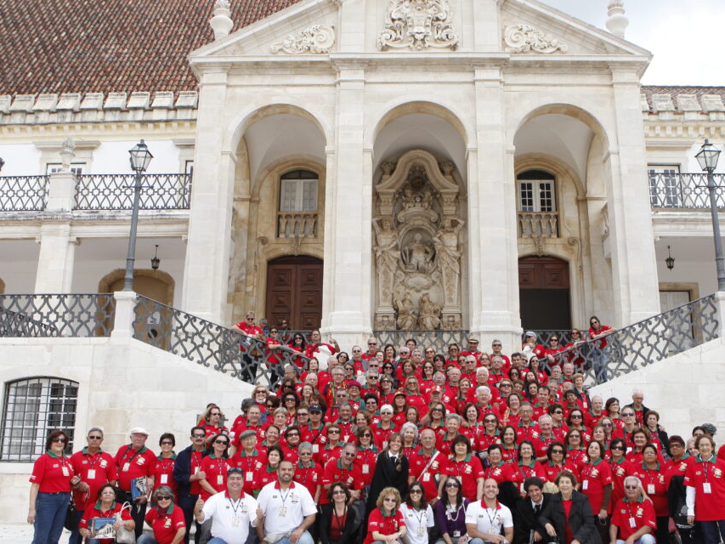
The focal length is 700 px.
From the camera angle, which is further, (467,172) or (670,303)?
(670,303)

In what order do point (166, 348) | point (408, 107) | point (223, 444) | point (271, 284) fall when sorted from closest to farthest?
point (223, 444), point (166, 348), point (408, 107), point (271, 284)

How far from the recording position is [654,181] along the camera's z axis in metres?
18.2

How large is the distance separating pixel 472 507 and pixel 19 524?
827 centimetres

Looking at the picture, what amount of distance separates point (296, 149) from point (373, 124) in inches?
165

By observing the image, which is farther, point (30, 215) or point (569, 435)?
point (30, 215)

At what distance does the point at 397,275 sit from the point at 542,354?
22.3 feet

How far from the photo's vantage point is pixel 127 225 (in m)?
18.0

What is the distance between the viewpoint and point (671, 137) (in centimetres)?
2092

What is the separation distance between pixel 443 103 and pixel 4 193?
476 inches

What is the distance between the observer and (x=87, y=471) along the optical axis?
7681mm

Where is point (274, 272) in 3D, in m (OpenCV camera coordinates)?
(-2.46, 0.01, 19.81)

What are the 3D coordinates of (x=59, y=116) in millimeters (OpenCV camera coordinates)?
(-9207, -4718, 21875)

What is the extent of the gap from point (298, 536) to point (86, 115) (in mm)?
18152

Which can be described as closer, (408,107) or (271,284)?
(408,107)

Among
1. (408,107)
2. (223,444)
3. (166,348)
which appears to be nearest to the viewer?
(223,444)

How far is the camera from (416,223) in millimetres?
19201

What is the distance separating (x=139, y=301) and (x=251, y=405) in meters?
5.36

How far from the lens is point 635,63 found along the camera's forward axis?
16195 millimetres

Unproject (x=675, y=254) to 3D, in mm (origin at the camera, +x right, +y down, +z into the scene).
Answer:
(9007, -502, 19855)

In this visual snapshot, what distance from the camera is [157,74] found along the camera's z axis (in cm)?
2376

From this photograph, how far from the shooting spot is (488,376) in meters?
10.00

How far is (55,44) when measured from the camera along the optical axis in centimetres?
2595
